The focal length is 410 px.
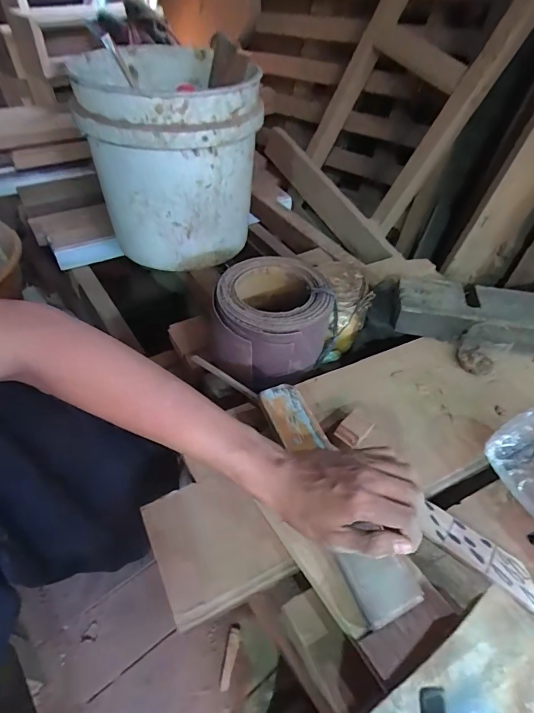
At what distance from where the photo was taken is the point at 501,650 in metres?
0.293

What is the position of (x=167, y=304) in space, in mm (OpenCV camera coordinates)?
(-378, -199, 1542)

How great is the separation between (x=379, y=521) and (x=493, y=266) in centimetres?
81.6

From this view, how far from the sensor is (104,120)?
597mm

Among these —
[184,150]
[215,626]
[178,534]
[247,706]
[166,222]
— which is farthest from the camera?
[215,626]

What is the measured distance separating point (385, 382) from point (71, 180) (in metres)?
1.152

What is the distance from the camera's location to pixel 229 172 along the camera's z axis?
66.0cm

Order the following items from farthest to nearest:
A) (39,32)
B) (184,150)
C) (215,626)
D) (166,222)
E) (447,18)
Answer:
1. (39,32)
2. (447,18)
3. (215,626)
4. (166,222)
5. (184,150)

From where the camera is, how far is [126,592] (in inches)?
37.93

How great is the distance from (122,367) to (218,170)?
0.444 m

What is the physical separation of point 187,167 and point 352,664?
638 mm

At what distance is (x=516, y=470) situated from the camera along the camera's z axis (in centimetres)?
44.9

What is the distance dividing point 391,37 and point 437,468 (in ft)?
3.504

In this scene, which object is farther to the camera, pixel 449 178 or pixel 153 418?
pixel 449 178

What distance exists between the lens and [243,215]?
0.759m

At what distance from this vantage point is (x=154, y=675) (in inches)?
34.03

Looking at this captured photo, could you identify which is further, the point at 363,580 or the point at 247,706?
the point at 247,706

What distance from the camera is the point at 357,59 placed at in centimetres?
100.6

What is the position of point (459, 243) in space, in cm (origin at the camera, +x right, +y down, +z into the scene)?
(43.7, -25.7, 92.0)

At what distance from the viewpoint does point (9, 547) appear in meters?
0.379

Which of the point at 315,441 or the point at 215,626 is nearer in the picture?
the point at 315,441

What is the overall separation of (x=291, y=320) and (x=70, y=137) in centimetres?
96.9

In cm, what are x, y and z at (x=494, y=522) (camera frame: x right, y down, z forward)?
(23.6, 17.2, 42.0)
